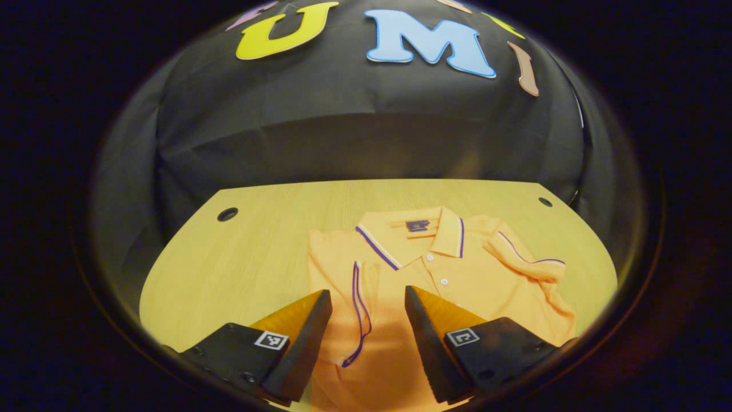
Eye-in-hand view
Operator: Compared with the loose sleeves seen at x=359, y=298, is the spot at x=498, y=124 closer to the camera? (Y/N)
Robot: N
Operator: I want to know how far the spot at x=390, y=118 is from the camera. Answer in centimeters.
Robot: 38.8 centimeters
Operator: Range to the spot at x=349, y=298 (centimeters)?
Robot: 16.7 centimeters
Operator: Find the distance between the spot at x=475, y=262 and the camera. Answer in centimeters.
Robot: 20.2 centimeters
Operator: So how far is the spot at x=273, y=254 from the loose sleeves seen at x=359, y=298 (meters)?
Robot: 0.148 meters
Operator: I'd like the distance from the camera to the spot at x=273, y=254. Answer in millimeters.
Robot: 235 millimeters
